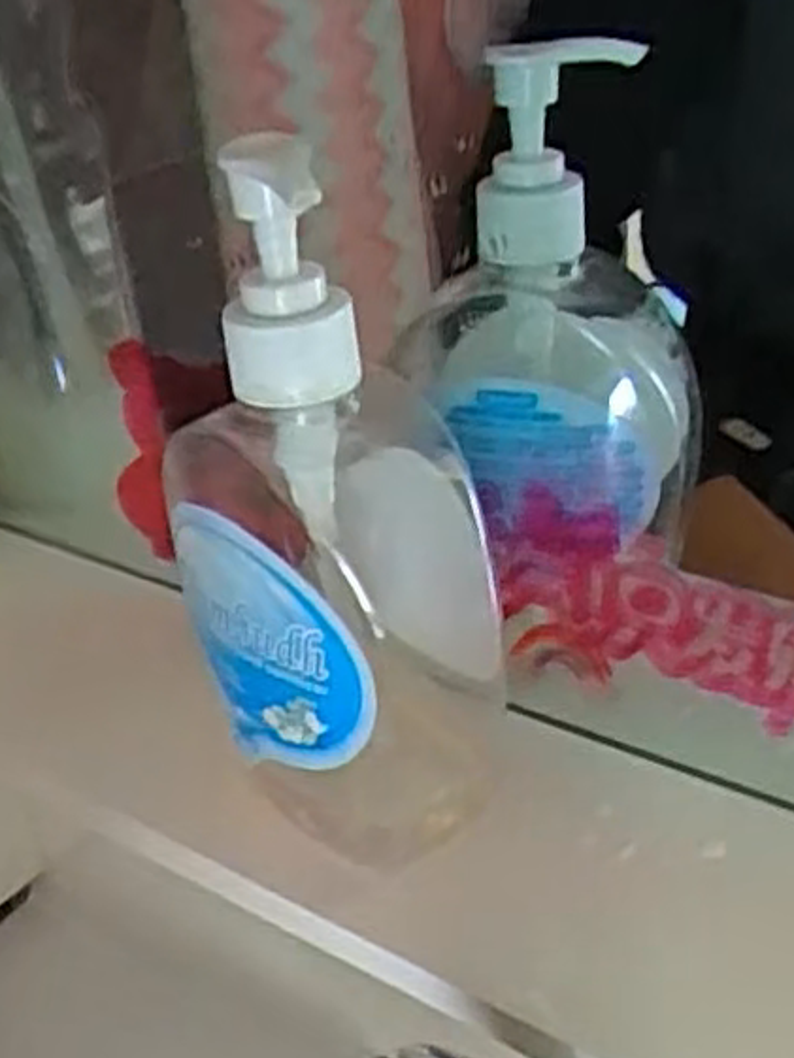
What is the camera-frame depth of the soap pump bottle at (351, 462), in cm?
32.2
